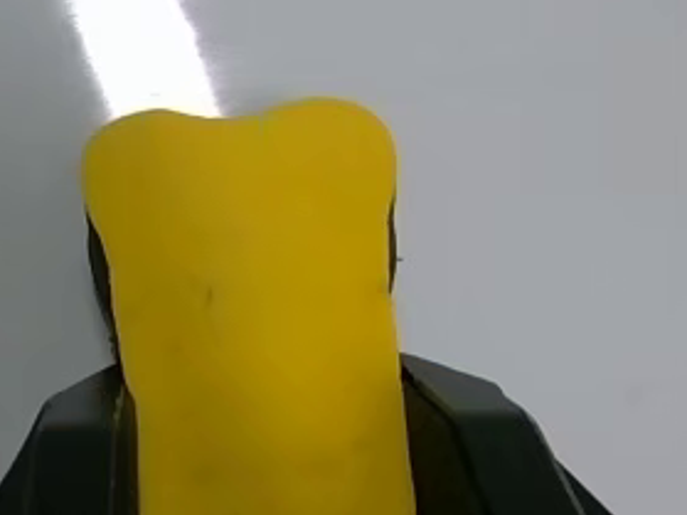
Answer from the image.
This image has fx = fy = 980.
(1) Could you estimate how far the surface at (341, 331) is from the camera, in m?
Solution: Somewhere near 0.092 meters.
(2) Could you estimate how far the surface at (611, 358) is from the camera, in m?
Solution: Somewhere near 0.132 meters.
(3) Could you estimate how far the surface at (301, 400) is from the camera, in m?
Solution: Somewhere near 0.087 meters.
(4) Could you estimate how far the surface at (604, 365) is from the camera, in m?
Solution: Somewhere near 0.132 meters.
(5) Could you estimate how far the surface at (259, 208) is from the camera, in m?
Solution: Somewhere near 0.096 meters.
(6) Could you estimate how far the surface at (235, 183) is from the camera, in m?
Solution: Somewhere near 0.097 meters.
